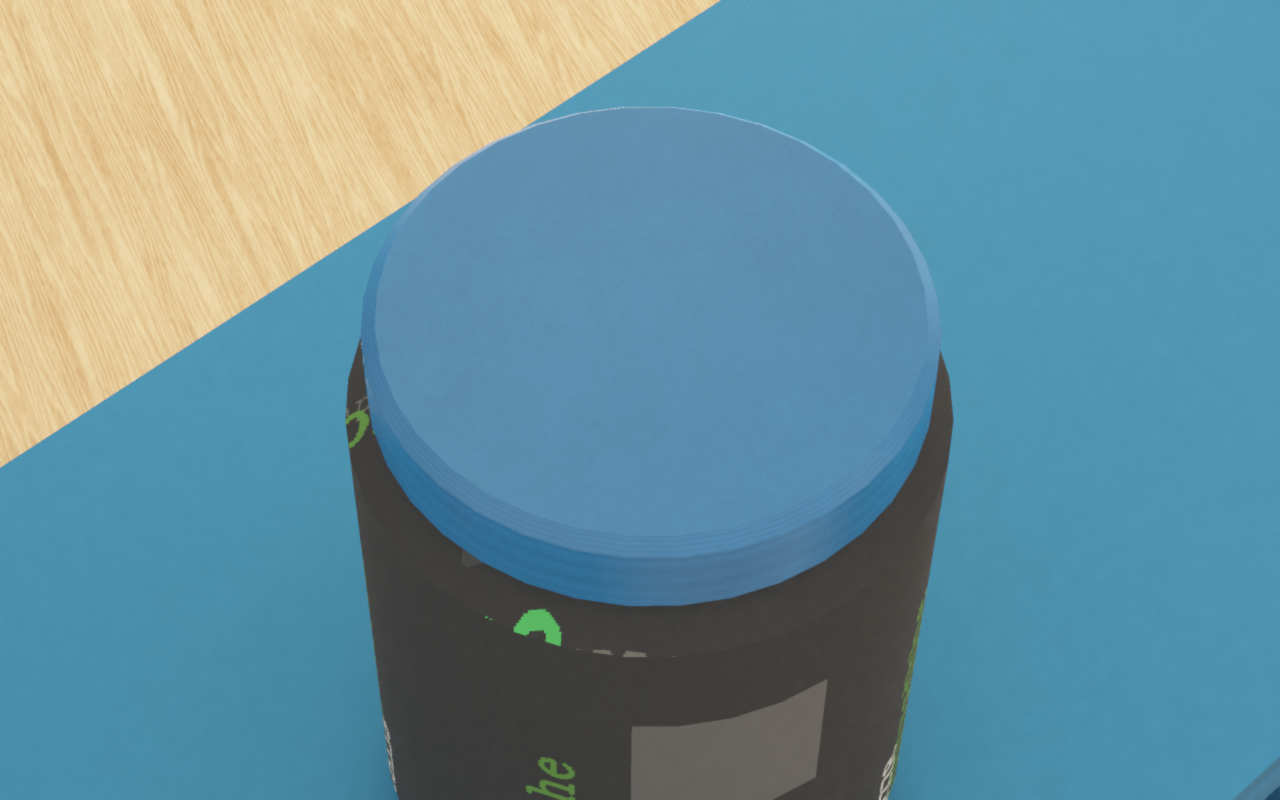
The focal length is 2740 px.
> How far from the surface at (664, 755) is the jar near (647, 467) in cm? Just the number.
4.8
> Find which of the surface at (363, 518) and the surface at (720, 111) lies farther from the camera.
surface at (720, 111)
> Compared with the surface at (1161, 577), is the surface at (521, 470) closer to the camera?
Yes
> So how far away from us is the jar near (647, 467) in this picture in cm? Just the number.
35.1
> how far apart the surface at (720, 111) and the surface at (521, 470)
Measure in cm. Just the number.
20.6
